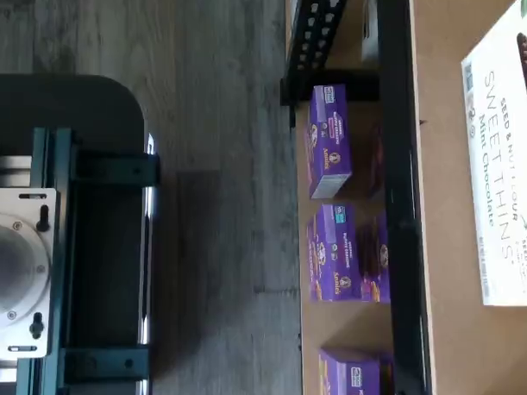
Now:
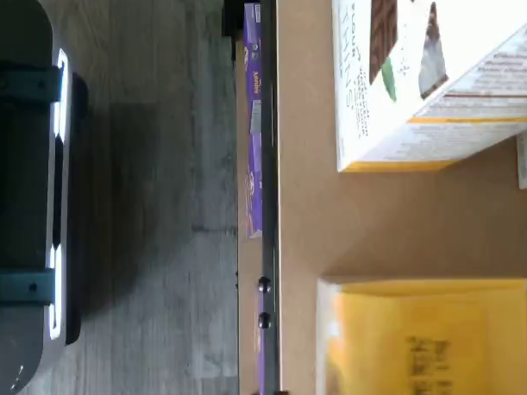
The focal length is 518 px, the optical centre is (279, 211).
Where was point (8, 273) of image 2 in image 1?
[106, 351]
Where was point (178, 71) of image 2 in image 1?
[240, 139]
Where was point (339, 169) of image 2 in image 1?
[486, 303]
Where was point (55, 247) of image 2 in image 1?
[143, 321]
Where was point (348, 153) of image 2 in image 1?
[502, 296]
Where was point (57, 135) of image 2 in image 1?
[146, 215]
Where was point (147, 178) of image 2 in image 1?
[211, 241]
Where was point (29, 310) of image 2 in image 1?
[124, 386]
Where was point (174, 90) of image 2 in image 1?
[236, 156]
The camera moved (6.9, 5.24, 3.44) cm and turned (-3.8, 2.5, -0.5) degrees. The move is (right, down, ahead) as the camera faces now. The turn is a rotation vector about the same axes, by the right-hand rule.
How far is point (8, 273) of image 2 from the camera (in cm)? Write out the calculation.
Match in image 1: (106, 351)
Lens distortion: small
Corrected for the turn = (106, 351) rotated by (3.8, -2.5, 0.5) degrees = (82, 315)
Disparity in x = 82 − 8 = 74 px
Pixels from centre = 82 − 279 = -197 px
Depth = (focal length × move right − pixels from centre × move ahead) ÷ disparity = (518 × 6.9 − (-197) × 3.44) ÷ 74 = (3574.2 − (-677.68)) ÷ 74 = 4251.88 ÷ 74 = 57.5 cm
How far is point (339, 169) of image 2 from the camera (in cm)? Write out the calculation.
Match in image 1: (486, 303)
Lens distortion: small
Corrected for the turn = (486, 303) rotated by (3.8, -2.5, 0.5) degrees = (458, 268)
Disparity in x = 458 − 339 = 119 px
Pixels from centre = 458 − 279 = 179 px
Depth = (focal length × move right − pixels from centre × move ahead) ÷ disparity = (518 × 6.9 − 179 × 3.44) ÷ 119 = (3574.2 − 615.76) ÷ 119 = 2958.44 ÷ 119 = 24.9 cm
